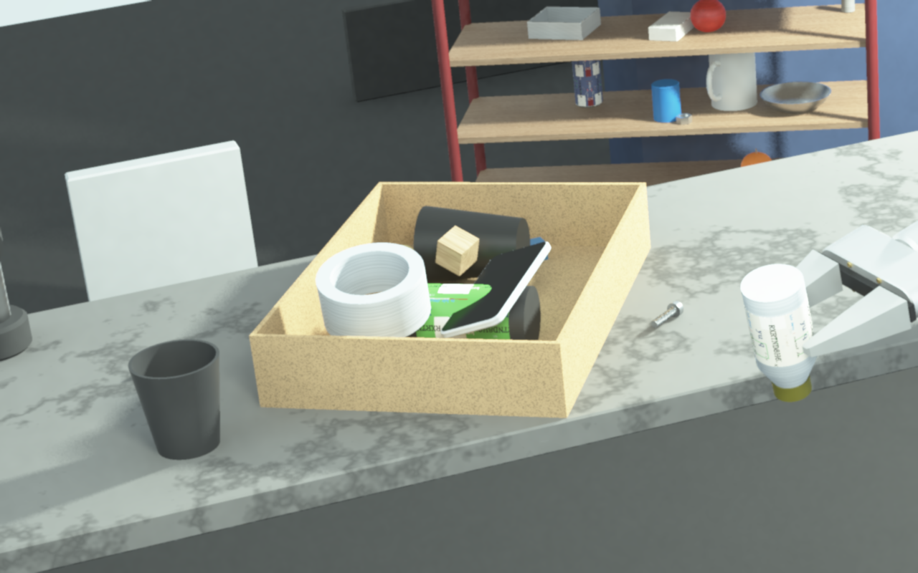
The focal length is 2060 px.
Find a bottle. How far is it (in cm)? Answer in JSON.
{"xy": [779, 328], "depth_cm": 155.3}
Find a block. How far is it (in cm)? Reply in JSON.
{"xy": [457, 251], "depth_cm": 208.4}
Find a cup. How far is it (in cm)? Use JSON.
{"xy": [180, 396], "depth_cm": 183.9}
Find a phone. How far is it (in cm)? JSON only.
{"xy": [503, 291], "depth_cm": 196.9}
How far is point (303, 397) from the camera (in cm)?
194.1
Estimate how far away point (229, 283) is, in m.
2.252
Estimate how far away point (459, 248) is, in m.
2.087
